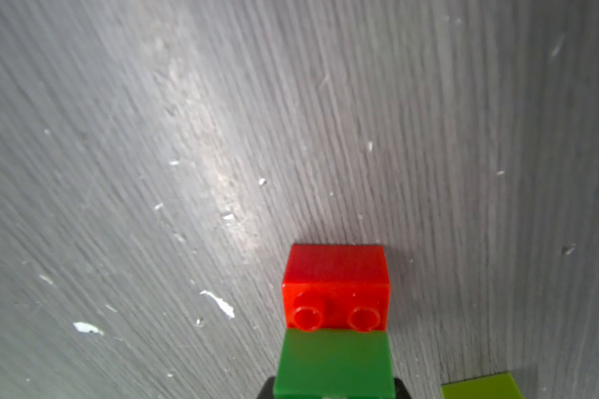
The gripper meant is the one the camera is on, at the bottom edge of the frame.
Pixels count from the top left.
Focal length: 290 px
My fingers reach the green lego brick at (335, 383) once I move 0.3 centimetres left, 1.7 centimetres up and 1.0 centimetres back.
